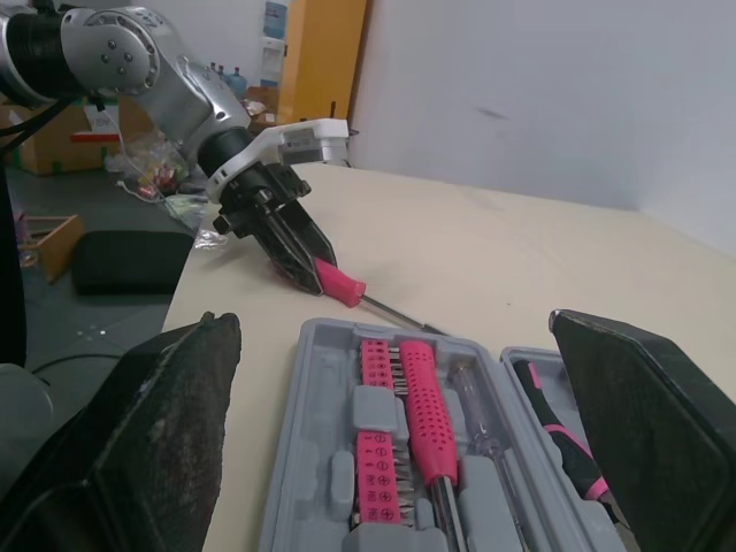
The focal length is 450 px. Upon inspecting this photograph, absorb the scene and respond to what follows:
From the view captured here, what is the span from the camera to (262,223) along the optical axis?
1.107 feet

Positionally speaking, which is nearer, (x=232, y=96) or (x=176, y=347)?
(x=176, y=347)

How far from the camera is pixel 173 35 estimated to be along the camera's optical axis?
1.051 ft

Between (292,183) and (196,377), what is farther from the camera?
(292,183)

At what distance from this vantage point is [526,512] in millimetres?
194

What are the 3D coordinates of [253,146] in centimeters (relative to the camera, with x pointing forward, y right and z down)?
(33.3, -8.5, -9.8)

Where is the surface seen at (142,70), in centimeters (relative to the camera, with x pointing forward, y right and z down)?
(30.4, -15.4, -14.2)

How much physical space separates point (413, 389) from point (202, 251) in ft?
0.72

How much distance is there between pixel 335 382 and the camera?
0.836 feet

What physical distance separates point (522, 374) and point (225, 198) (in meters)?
0.24

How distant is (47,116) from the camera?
341mm

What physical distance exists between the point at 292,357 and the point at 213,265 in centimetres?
12.3

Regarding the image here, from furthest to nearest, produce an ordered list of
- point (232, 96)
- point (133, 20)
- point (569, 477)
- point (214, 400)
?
point (232, 96), point (133, 20), point (569, 477), point (214, 400)

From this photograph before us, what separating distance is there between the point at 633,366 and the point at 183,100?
1.105 ft

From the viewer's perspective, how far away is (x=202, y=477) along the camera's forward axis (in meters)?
0.07

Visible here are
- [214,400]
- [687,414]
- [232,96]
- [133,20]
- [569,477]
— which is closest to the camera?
[687,414]

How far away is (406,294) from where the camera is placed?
379mm

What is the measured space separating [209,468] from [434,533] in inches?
5.16

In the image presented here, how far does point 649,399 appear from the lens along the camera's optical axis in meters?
0.07

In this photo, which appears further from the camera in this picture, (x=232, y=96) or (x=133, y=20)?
(x=232, y=96)

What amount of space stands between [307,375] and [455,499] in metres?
0.09

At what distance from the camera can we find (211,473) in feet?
0.25

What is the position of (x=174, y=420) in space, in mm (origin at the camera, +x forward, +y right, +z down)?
(65, -28, 20)
